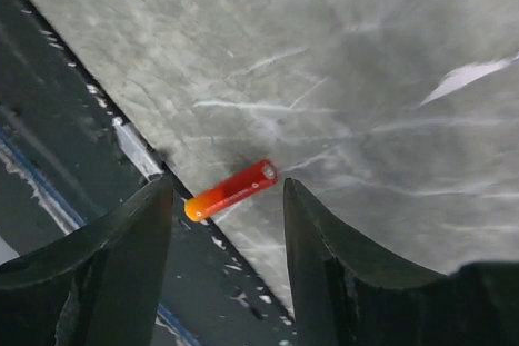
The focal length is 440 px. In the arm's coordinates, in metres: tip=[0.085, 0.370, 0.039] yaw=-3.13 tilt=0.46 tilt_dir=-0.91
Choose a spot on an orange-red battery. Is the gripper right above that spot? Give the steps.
Orange-red battery: at (259, 177)
Going straight down, the gripper lands at: (248, 148)
Gap right in the picture ≈ 0.006 m
Gap up in the picture ≈ -0.009 m
Picture right, in the arm's axes = (cos(yaw), sin(yaw)) = (cos(-3.13), sin(-3.13)) = (-1.000, -0.012)
Picture up, in the arm's axes = (-sin(yaw), cos(yaw)) = (0.012, -1.000)
Move = gap right · picture right + gap up · picture up = 0.006 · (-1.000, -0.012) + (-0.009) · (0.012, -1.000) = (-0.006, 0.009) m
Goal = tip + move = (0.085, 0.370) + (-0.006, 0.009) = (0.079, 0.379) m
Distance to move = √((-0.006)² + 0.009²) = 0.011 m
Lined up (within 0.02 m)? 0.011 < 0.02, so yes
